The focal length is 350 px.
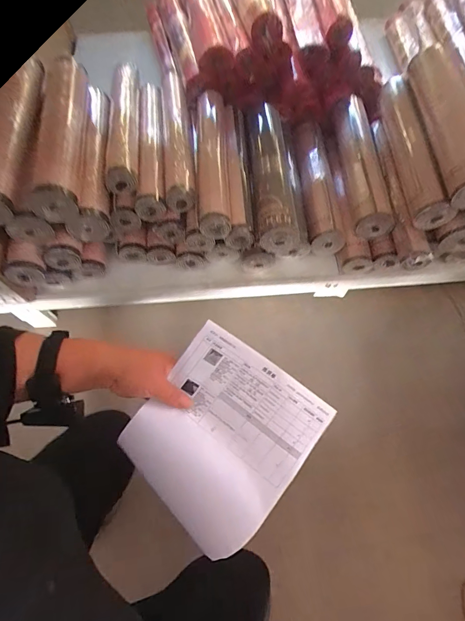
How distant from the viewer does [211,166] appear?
42.88 inches

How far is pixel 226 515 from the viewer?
46.6 centimetres

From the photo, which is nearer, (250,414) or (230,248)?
(250,414)

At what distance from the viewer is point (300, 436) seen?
46.1 cm

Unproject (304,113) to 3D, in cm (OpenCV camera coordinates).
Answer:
(22.3, -61.2, 109.8)

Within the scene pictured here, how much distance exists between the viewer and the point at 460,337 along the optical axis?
3.802 feet

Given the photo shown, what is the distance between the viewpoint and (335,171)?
111.2 cm

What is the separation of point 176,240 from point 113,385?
667 millimetres

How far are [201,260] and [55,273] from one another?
16.58 inches

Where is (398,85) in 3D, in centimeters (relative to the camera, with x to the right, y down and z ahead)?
(49.4, -66.6, 104.8)

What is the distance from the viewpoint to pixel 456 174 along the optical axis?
2.678 feet

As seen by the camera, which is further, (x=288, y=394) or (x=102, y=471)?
(x=102, y=471)

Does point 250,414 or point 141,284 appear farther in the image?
point 141,284

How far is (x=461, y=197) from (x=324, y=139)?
0.471 m

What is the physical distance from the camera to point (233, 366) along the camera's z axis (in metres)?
0.465

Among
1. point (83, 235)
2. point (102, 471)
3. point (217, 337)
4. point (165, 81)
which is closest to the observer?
point (217, 337)

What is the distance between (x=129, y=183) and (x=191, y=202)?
0.576ft

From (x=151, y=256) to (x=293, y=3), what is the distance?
887 millimetres

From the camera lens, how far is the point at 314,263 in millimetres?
1082

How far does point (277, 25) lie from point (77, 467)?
1.108 metres

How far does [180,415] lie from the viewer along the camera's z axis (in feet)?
1.534

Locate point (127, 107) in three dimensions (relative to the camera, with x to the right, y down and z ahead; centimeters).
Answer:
(-32.1, -62.2, 108.2)

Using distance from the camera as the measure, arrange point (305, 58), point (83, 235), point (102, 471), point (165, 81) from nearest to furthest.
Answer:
1. point (102, 471)
2. point (83, 235)
3. point (305, 58)
4. point (165, 81)
